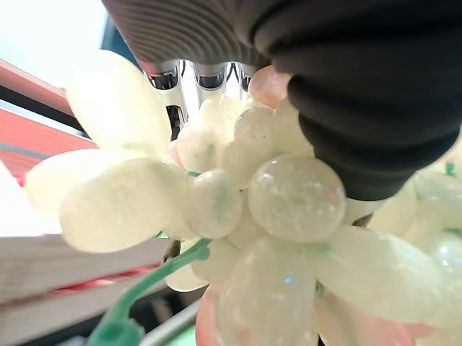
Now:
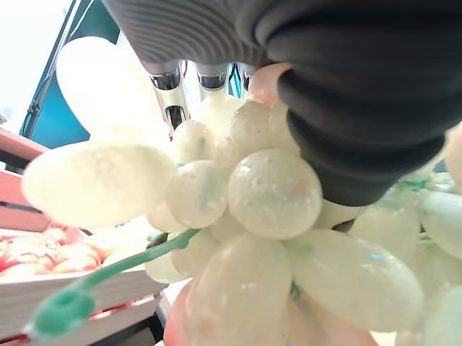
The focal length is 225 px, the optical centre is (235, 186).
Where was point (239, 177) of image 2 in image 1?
moved
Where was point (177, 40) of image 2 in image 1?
on the gripper
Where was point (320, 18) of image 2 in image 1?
on the gripper
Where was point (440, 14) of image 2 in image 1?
on the gripper
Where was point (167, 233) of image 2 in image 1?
on the gripper
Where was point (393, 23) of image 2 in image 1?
on the gripper
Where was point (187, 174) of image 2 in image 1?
moved
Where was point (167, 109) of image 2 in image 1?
on the gripper
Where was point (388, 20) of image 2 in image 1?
on the gripper
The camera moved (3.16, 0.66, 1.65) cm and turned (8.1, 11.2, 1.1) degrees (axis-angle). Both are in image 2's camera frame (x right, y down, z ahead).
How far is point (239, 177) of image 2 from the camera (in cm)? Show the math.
Match in image 1: it moved, so can't triangulate
Estimated depth ≈ 7.2 cm
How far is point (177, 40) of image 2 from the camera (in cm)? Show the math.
Match in image 1: it moves with the camera, so can't triangulate
Estimated depth ≈ 7.1 cm
